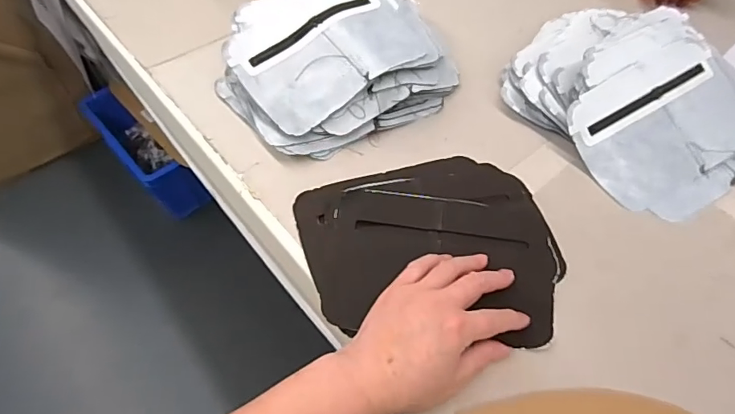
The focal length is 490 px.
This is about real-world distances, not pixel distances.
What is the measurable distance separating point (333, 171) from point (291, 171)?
43 mm

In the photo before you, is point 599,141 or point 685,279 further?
point 599,141

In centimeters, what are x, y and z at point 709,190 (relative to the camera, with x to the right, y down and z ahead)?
(35.1, -1.7, 49.3)

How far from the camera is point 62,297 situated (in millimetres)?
1371

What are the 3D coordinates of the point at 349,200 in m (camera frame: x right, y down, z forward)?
(-0.017, -0.006, 0.456)

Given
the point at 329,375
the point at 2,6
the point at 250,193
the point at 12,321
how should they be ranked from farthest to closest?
the point at 12,321, the point at 2,6, the point at 250,193, the point at 329,375

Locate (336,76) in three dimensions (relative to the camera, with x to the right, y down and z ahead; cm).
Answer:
(-3.1, -13.5, 50.6)

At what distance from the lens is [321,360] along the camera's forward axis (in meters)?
0.350

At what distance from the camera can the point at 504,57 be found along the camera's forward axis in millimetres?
591

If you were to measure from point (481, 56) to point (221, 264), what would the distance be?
0.945 metres

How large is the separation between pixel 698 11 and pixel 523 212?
0.468 metres

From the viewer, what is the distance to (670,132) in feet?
1.633

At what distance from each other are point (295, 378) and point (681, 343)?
32.0 centimetres

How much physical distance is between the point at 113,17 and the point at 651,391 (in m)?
0.727

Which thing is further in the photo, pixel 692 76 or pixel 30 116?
pixel 30 116

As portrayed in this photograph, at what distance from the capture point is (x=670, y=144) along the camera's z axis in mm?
496

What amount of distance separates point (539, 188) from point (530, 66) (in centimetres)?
15.2

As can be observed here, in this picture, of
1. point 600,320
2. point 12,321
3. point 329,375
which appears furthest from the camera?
point 12,321

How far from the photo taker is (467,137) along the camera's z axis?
0.529 metres

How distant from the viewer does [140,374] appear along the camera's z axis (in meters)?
1.447

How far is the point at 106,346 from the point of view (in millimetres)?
1428

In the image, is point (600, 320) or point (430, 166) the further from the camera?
point (430, 166)

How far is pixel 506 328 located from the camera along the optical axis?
387 millimetres
